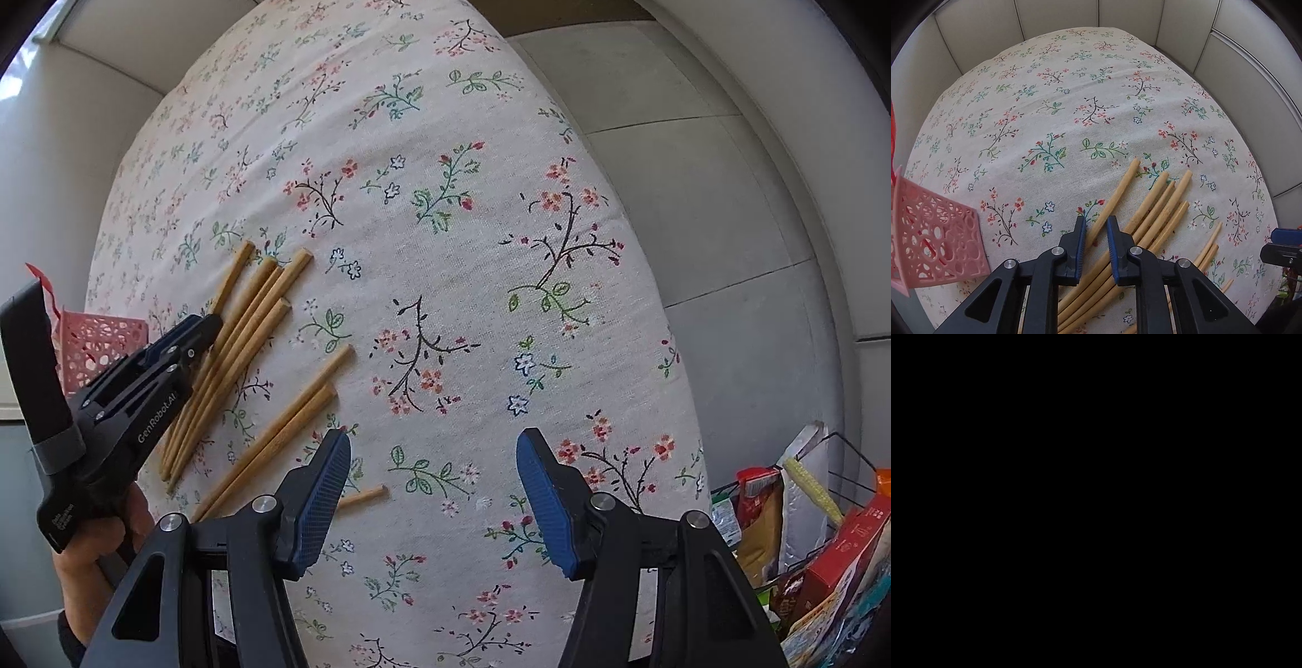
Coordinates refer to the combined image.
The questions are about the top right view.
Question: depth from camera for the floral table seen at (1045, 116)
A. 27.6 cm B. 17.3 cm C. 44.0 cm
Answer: B

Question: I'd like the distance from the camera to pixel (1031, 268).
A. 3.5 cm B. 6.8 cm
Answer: B

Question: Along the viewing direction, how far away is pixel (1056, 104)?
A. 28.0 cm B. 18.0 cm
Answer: B

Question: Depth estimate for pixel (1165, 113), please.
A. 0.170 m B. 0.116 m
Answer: A

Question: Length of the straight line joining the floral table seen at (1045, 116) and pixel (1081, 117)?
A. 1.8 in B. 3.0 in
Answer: A

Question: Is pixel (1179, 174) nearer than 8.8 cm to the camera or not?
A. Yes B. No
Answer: B

